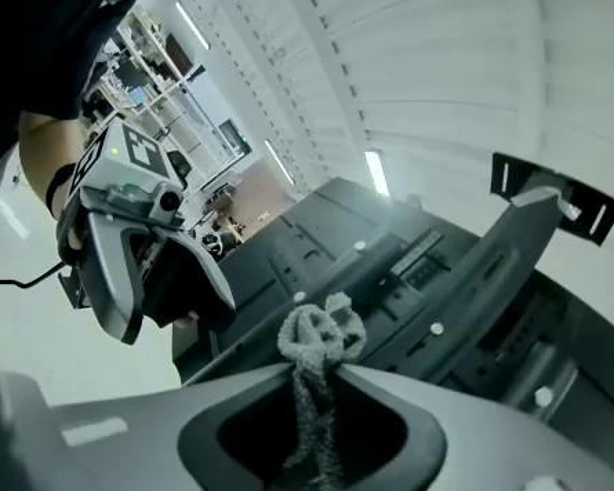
How much more depth does the spot at x=186, y=341 have than the spot at x=424, y=308?
0.24 m

What distance is the spot at x=131, y=280 from the camera at?
0.09 m

depth from camera for the spot at x=422, y=117
1.45 m

From the camera, how far is the spot at x=453, y=193?
1.68 m

Relative to the camera, is the spot at x=385, y=144 farther off than the spot at x=345, y=155?
nope

